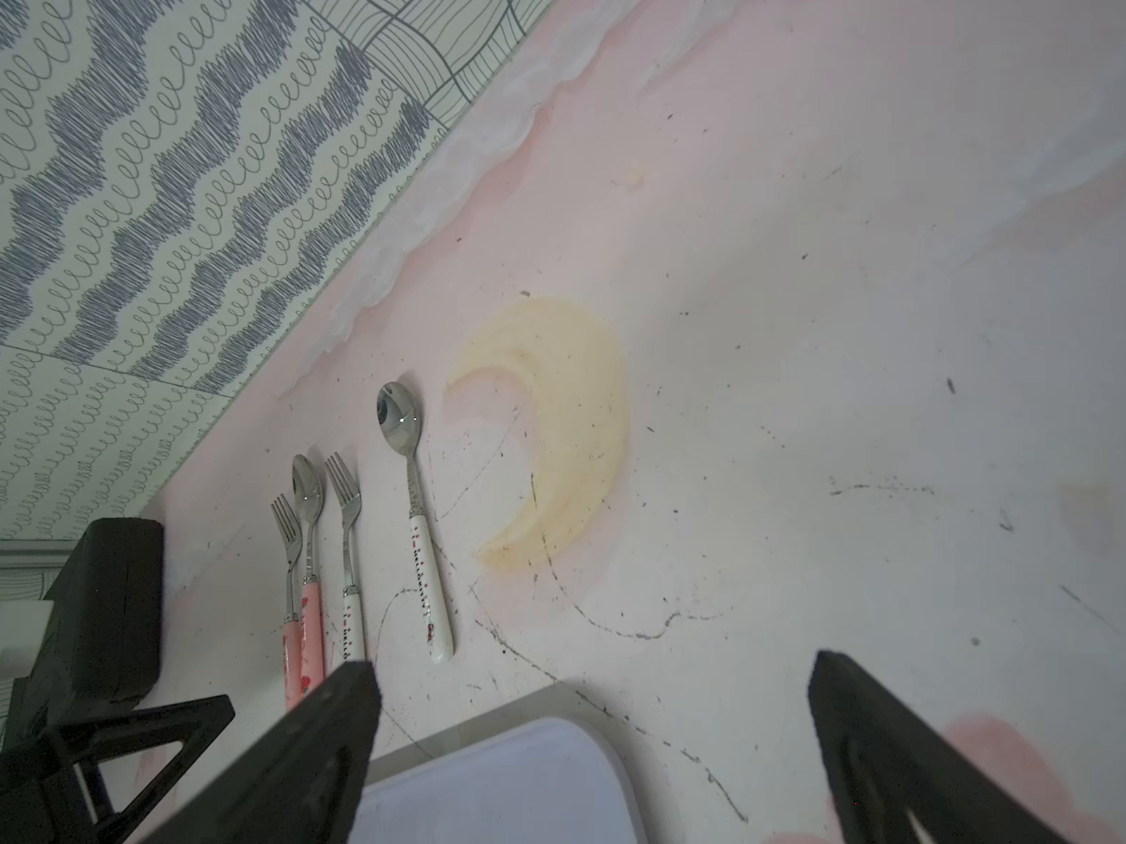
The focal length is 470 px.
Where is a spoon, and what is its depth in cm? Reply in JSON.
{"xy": [400, 420], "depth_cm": 32.5}
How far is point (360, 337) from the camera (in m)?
0.408
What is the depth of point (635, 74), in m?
0.290
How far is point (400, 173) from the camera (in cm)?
44.4
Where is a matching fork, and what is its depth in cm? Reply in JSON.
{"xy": [343, 482], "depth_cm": 36.8}
